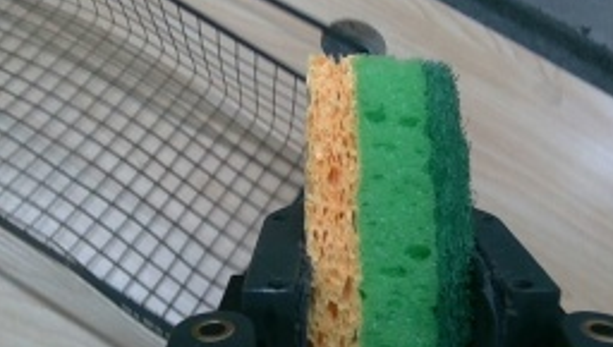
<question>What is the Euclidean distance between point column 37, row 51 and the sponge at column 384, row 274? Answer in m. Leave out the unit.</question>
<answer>0.343</answer>
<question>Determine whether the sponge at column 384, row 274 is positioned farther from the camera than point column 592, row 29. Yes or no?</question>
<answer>No.</answer>
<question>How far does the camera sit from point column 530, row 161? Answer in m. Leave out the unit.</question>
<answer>0.361</answer>
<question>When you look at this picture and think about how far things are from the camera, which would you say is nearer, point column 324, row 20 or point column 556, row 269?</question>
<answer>point column 556, row 269</answer>
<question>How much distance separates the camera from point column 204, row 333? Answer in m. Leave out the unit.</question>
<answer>0.072</answer>
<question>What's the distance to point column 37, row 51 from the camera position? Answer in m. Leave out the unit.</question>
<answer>0.351</answer>
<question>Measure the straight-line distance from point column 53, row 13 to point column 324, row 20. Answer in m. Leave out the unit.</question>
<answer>0.186</answer>
